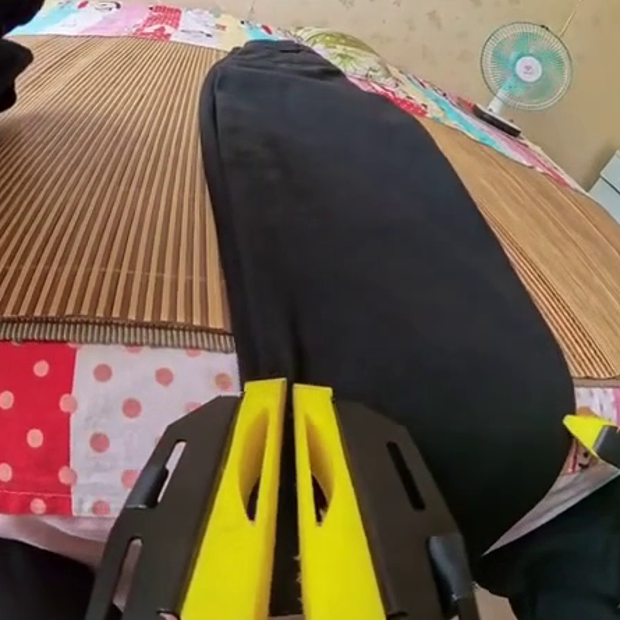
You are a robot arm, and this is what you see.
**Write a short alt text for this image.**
Gripper over folded black clothing on a bed

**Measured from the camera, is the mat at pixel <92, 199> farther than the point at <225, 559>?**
yes

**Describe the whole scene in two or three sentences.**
A long piece of folded black clothing lies across a brown slatted mat on top of bright patchwork bedding. A gripper with yellow fingers reaches in from the bottom, and part of another yellow-tipped one shows at the right edge. A small fan with teal blades stands in the background near a pale patterned wall.

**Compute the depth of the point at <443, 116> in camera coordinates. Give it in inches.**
about 45.8 inches

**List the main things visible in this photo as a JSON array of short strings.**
["folded black garment", "brown slatted mat", "colorful patchwork bedding", "electric fan", "yellow and black gripper", "patterned wall"]

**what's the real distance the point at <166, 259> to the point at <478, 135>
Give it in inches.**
about 48.0 inches

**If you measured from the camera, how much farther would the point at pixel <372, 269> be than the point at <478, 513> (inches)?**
about 2.3 inches

